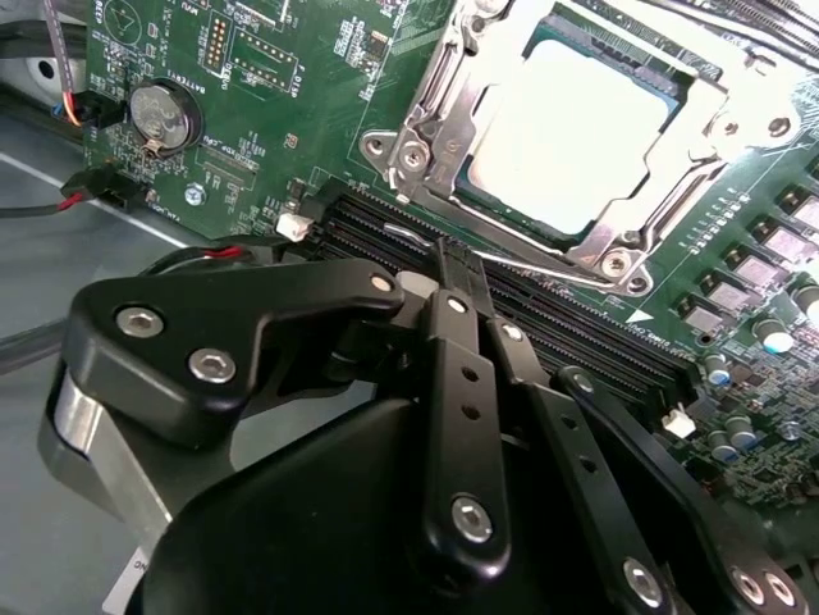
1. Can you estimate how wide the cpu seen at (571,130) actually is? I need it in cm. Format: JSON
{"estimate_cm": 4.4}
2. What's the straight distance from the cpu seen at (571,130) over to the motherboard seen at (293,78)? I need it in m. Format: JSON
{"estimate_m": 0.082}
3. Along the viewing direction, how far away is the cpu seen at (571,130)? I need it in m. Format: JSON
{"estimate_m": 0.134}
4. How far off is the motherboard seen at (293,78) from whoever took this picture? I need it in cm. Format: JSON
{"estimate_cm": 15.0}
